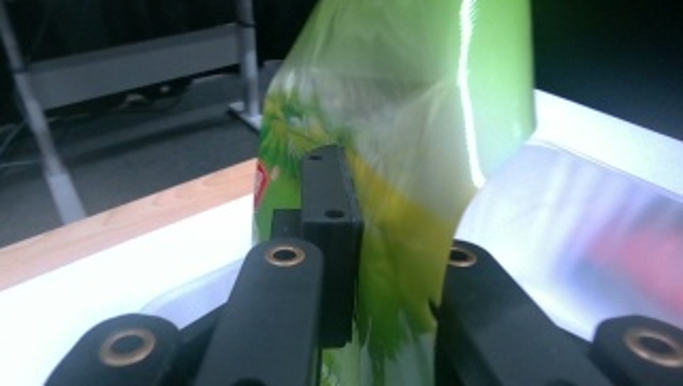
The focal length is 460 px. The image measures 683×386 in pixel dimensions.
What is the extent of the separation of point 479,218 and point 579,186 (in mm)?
54

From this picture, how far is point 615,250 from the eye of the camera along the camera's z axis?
0.252m

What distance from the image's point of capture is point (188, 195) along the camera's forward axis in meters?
0.381

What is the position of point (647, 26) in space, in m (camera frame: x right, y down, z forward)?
(0.470, -0.256, 0.740)

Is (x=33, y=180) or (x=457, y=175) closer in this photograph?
(x=457, y=175)

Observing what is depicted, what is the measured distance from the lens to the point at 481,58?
67mm

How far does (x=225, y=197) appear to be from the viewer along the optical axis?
0.376 metres

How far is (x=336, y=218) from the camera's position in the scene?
3.33 inches

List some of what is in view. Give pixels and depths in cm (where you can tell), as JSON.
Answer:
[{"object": "milky bin wall", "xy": [598, 231], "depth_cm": 25.5}, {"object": "bag", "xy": [395, 156]}]

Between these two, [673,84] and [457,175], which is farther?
[673,84]

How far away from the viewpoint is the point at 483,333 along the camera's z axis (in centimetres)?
6.2

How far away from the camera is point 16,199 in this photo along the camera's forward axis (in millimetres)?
1388

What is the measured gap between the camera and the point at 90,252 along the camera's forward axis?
0.314 m

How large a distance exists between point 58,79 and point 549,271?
153.5cm

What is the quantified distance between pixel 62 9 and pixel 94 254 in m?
1.656

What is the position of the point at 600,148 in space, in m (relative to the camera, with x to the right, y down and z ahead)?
(0.247, -0.043, 0.457)

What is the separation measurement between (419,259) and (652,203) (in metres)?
0.207

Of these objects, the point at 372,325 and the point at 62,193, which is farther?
the point at 62,193
